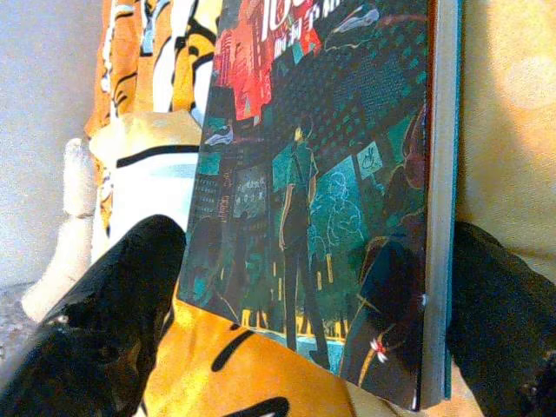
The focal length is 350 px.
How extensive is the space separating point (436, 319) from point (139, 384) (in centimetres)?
6.6

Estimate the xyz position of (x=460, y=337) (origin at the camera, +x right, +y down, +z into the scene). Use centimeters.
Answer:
(4.3, 2.9, 8.1)

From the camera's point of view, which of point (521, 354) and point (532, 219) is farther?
point (532, 219)

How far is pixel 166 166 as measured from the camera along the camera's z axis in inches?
9.72

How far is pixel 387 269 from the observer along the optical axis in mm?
88

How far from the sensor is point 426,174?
3.35 inches

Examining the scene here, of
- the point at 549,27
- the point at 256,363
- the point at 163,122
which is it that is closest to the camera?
the point at 549,27

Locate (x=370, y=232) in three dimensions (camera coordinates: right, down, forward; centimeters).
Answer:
(2.6, 0.6, 9.4)

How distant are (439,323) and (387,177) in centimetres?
3.7

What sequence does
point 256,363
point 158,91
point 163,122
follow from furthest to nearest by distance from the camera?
point 158,91 → point 163,122 → point 256,363

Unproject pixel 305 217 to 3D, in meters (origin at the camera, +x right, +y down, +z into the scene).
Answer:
(0.011, 0.003, 0.121)

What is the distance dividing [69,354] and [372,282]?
68 mm

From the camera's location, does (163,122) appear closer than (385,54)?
No

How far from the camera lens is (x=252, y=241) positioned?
151mm

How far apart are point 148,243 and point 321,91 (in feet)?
0.25

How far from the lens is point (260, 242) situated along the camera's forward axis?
0.478 ft

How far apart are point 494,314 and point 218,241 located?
13.0 cm

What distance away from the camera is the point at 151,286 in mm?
78

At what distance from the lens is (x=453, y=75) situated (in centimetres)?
8.9

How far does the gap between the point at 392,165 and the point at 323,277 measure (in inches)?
1.58

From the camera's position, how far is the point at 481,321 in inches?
2.95

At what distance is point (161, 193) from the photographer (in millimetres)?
247

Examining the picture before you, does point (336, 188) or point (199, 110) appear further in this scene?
point (199, 110)
